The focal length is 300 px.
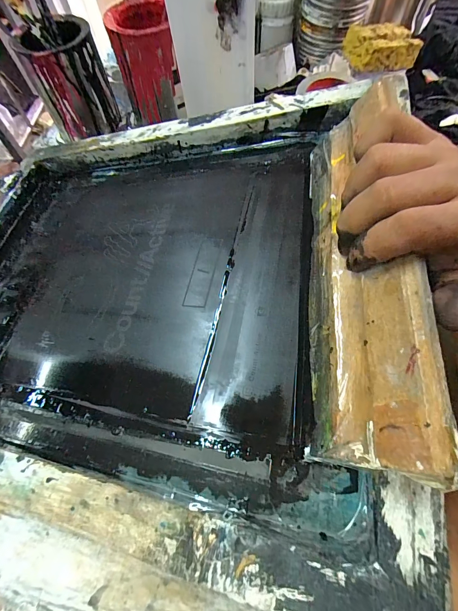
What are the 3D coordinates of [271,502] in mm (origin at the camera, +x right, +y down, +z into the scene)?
(26, 117, 185)

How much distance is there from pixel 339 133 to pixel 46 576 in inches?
18.18

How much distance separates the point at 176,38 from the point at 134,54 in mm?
67

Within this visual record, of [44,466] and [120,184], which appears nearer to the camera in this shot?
[44,466]

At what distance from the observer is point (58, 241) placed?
0.379 meters

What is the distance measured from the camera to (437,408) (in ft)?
0.408

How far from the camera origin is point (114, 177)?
41.0 cm

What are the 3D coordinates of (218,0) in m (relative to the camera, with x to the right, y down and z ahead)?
(-0.011, -0.326, 0.315)

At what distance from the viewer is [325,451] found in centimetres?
16.3

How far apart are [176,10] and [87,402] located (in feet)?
1.392

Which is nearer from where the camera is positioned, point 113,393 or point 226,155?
point 113,393

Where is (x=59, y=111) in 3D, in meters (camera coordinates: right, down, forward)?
(-0.262, -0.301, 0.458)

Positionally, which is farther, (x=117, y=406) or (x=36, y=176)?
(x=36, y=176)

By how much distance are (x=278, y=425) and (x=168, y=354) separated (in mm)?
105

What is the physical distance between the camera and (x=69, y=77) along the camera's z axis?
41.8 centimetres

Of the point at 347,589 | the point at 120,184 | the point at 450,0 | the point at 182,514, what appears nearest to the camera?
the point at 347,589

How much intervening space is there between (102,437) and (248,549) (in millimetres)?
138

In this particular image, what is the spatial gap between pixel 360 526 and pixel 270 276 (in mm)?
176

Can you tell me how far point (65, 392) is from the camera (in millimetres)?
269

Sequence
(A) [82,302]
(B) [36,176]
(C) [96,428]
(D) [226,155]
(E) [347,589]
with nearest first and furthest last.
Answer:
(E) [347,589]
(C) [96,428]
(A) [82,302]
(D) [226,155]
(B) [36,176]

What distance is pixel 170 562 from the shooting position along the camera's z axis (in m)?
0.161

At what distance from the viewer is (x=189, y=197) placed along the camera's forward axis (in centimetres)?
34.0

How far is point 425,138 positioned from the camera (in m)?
0.173
